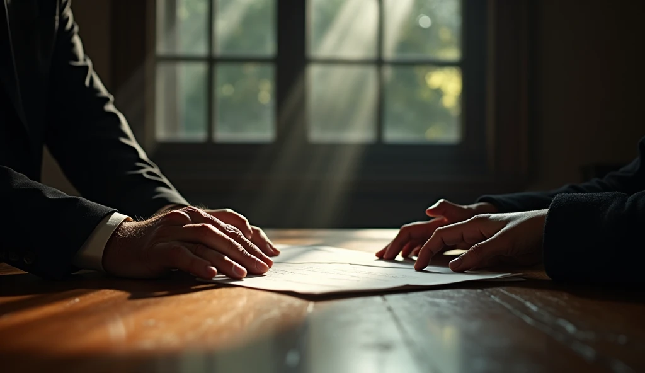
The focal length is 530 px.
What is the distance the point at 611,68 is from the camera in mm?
2500

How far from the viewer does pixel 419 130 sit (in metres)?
2.56

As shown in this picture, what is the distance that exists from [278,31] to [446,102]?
0.86m

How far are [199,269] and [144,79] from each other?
198 centimetres

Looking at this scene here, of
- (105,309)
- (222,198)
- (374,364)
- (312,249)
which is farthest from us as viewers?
(222,198)

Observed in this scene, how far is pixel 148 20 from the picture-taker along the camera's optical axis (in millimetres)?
2404

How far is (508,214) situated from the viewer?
0.76 metres

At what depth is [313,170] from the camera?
246 cm

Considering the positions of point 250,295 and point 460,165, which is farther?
point 460,165

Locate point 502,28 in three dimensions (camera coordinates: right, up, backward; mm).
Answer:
(816, 716, -2416)

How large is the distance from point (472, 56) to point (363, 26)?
54cm

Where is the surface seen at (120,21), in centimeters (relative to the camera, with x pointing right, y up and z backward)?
(-90, 73, -237)

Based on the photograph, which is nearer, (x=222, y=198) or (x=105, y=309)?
(x=105, y=309)

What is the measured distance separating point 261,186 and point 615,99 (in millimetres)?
1708

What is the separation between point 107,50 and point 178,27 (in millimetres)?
344

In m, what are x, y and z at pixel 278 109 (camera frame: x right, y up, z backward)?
(-0.20, 0.36, -2.47)

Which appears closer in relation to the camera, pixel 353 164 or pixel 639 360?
pixel 639 360

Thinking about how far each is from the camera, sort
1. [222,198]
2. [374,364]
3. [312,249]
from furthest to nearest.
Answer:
[222,198]
[312,249]
[374,364]

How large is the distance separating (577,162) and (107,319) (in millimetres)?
2472

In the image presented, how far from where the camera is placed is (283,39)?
8.09 feet

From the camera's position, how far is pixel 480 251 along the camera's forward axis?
0.70 m

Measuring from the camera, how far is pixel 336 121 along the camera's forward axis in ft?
8.32

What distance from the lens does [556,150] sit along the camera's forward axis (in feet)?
8.13
